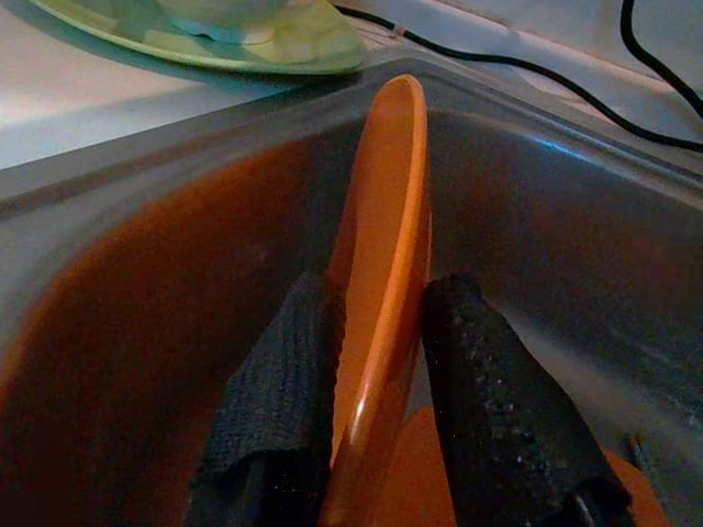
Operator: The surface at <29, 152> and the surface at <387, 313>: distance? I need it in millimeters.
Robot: Approximately 143 mm
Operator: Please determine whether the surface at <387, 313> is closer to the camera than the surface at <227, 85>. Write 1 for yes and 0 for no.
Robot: 1
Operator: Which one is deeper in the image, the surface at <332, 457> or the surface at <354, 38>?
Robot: The surface at <354, 38>
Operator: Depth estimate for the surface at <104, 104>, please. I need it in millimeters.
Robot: Approximately 186 mm
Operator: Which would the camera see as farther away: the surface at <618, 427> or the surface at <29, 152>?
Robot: The surface at <618, 427>
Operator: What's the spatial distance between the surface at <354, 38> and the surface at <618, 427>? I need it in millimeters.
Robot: Approximately 350 mm
